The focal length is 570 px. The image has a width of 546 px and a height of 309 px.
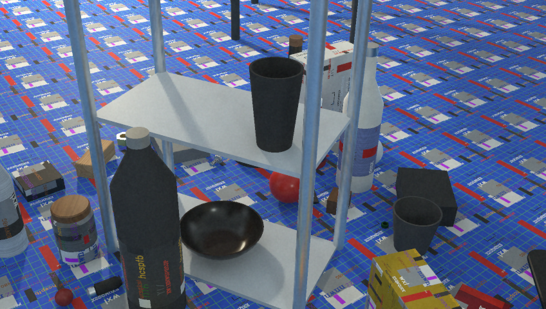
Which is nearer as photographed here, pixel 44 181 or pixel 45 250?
pixel 45 250

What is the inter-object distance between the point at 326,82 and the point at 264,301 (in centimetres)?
51.7

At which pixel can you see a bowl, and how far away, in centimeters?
[221,230], 102.6 centimeters

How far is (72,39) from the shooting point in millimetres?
779

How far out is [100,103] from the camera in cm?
145.1

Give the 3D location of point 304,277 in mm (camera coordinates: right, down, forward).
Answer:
(45, 176, 814)

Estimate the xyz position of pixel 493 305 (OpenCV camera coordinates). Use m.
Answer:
(0.336, 0.230, 0.867)

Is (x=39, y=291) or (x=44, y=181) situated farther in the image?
(x=44, y=181)

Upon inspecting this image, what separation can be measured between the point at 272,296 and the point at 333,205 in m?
0.249

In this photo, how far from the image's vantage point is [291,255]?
97.9 cm

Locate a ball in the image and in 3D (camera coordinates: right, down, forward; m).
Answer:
(64,297), at (-0.318, 0.217, 0.867)

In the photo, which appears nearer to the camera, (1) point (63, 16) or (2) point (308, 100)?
(2) point (308, 100)

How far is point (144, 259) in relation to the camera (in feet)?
2.557

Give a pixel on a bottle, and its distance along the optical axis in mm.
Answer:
(148,226), 751 mm

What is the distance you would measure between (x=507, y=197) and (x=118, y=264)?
0.765 metres

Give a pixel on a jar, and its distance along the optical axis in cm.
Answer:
(75, 229), 91.4 cm

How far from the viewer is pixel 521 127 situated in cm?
139.8

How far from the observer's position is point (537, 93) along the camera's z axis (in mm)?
1562

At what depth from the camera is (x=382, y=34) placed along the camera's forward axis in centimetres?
191.6

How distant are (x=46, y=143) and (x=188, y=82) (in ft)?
1.654

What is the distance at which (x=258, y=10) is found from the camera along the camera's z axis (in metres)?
2.094
